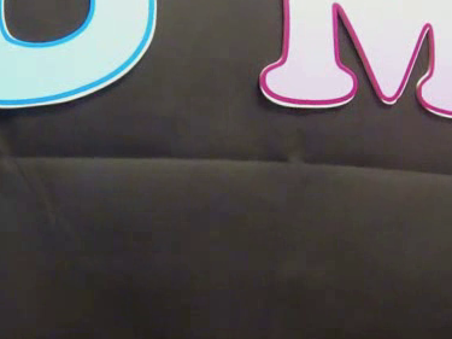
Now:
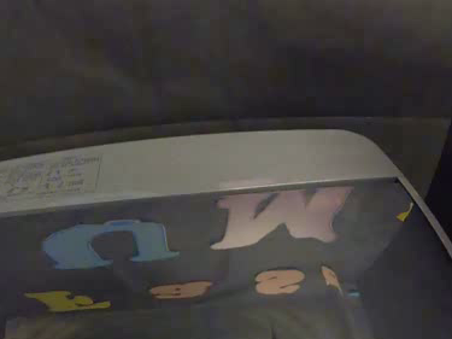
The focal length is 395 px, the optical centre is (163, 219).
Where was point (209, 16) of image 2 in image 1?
[253, 301]
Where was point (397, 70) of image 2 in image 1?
[428, 335]
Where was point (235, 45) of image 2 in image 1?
[274, 329]
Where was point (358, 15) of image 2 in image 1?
[404, 290]
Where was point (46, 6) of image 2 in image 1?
[82, 271]
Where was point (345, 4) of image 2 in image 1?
[394, 281]
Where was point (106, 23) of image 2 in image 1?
[144, 299]
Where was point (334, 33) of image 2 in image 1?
[376, 311]
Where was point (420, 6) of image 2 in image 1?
out of view
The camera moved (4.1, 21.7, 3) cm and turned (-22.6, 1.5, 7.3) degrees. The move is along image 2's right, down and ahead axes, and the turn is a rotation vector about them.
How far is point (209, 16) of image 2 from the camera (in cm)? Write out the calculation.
In image 1: (253, 301)
Lens distortion: too large to triangulate
Depth by eye ~ 45.1 cm
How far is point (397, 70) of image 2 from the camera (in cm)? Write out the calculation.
In image 1: (428, 335)
Lens distortion: too large to triangulate
Depth by eye ~ 49.8 cm
